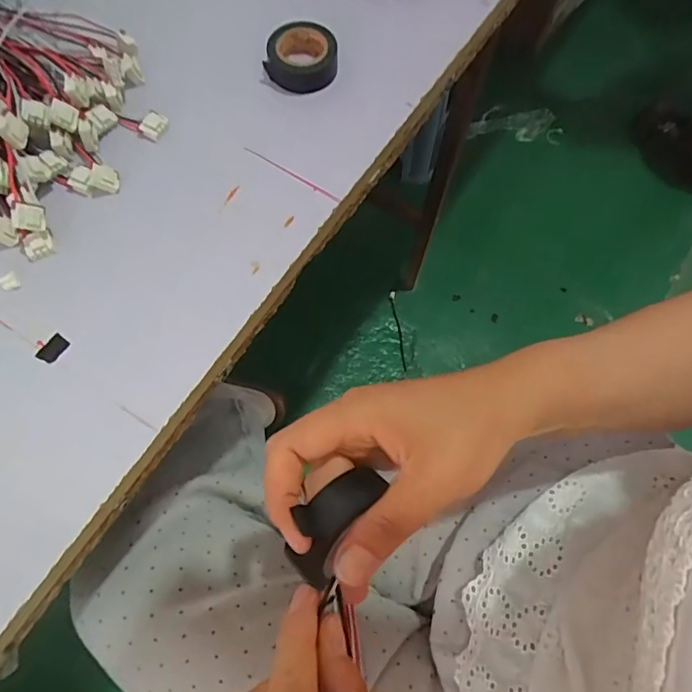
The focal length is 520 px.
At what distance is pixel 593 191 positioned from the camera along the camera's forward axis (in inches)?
59.96

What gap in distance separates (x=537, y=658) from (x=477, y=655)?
0.050 meters

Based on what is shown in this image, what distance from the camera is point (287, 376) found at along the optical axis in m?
1.279

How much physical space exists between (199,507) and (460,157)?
4.245 feet

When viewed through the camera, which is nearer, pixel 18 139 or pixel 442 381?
pixel 442 381

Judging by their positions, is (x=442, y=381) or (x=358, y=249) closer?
(x=442, y=381)

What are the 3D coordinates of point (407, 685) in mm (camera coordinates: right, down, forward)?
(46, 253, 388)

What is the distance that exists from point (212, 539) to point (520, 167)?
1436 millimetres

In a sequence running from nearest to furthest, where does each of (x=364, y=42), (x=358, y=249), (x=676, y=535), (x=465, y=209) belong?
1. (x=676, y=535)
2. (x=364, y=42)
3. (x=358, y=249)
4. (x=465, y=209)

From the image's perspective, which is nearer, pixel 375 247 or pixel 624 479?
pixel 624 479

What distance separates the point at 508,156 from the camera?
4.953 feet

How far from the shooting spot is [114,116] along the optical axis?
365 mm

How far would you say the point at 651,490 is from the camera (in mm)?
377

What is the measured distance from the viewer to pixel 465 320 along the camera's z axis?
124.1 cm

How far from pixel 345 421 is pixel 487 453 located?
6.9 cm

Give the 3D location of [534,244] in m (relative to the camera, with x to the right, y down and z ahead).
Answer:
(0.588, -0.318, 1.628)

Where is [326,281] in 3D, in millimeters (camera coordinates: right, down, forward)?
(-48, -158, 1270)

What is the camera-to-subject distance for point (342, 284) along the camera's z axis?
128.2 cm

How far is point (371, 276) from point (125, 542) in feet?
3.216

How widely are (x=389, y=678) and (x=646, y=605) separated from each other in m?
0.230

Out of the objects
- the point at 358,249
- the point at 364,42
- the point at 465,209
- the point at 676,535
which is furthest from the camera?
the point at 465,209

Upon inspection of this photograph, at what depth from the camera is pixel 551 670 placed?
31.1 cm

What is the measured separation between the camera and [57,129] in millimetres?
345
